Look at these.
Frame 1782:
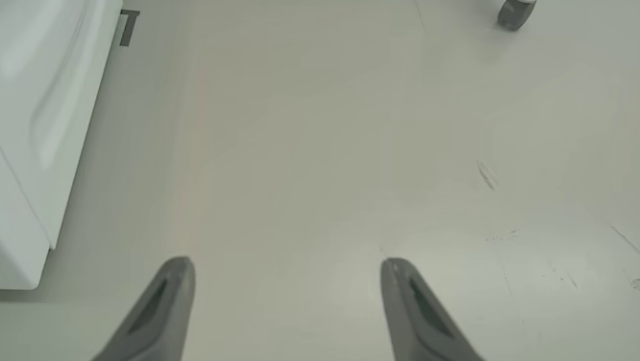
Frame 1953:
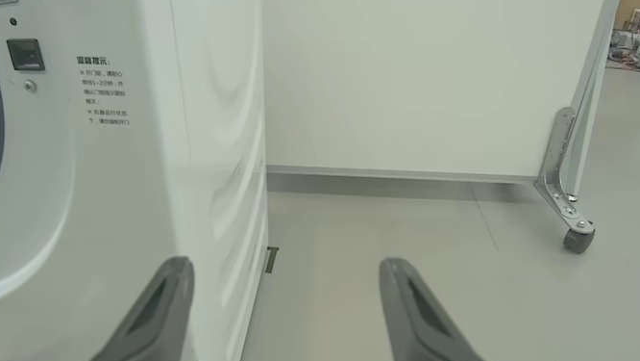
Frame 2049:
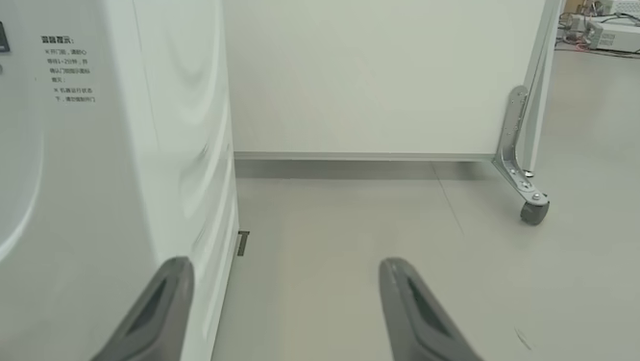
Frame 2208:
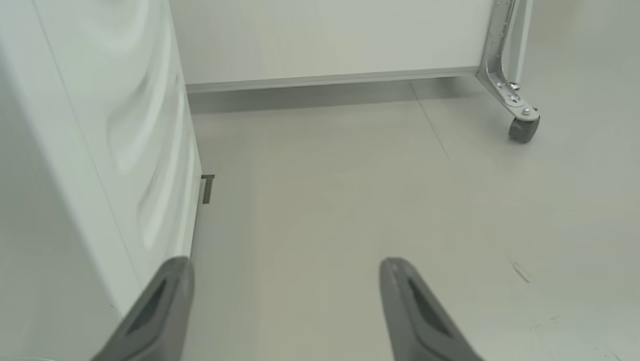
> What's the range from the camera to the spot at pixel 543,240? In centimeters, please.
Looks like 75.3 centimetres.
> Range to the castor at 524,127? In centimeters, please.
About 96.2 centimetres from the camera.
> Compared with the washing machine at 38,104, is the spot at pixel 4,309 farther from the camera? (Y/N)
Y
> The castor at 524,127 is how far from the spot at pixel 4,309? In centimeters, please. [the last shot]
I'd say 90.8 centimetres.
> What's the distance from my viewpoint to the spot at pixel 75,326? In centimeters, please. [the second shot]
Approximately 41.2 centimetres.
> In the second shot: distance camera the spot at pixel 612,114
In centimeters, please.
Its depth is about 188.5 centimetres.
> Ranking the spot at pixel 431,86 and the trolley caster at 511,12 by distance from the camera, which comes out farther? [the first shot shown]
The trolley caster at 511,12 is further away.
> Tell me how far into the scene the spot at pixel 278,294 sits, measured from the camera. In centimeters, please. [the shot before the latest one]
Roughly 81.5 centimetres.
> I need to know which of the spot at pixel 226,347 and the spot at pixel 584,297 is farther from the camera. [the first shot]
The spot at pixel 584,297, it's more distant.
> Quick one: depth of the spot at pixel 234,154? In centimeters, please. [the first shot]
Close to 57.3 centimetres.
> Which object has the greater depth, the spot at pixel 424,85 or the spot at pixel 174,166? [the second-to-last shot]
The spot at pixel 424,85 is further away.
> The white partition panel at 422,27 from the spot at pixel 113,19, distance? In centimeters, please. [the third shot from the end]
Straight line: 78.2 centimetres.
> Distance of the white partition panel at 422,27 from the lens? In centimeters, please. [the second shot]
Its depth is about 98.8 centimetres.
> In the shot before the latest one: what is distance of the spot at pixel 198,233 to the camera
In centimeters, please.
About 56.8 centimetres from the camera.
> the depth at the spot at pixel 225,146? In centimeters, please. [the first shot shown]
Approximately 58.0 centimetres.
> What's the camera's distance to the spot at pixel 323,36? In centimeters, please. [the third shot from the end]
I'd estimate 99.8 centimetres.
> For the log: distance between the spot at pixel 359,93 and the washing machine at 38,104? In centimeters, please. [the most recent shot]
I'd say 97.9 centimetres.
